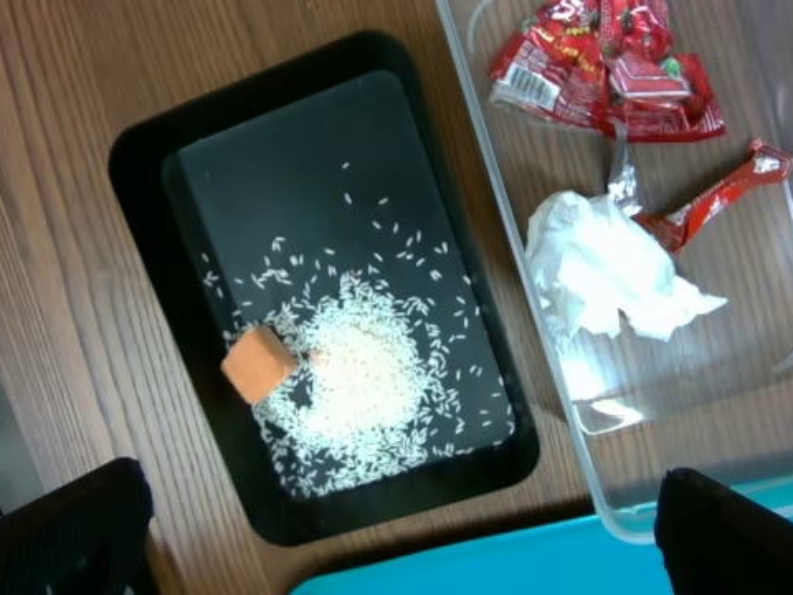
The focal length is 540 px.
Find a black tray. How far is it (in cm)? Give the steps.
Location: (199, 237)
Endpoints: (244, 80), (417, 511)
Apparent size = sqrt((417 - 244)**2 + (511 - 80)**2) = 464 px
Physical size ~ 27.7 cm
Depth = focal length * physical size / apparent size = 540 * 27.7 / 464 = 32.2 cm
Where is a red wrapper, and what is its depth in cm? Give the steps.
Location: (588, 38)
Endpoints: (491, 71), (702, 71)
Apparent size = 702 - 491 = 211 px
Physical size ~ 11.3 cm
Depth = focal length * physical size / apparent size = 540 * 11.3 / 211 = 28.9 cm
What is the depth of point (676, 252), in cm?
32.4
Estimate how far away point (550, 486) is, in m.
0.35
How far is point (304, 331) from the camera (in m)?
0.35
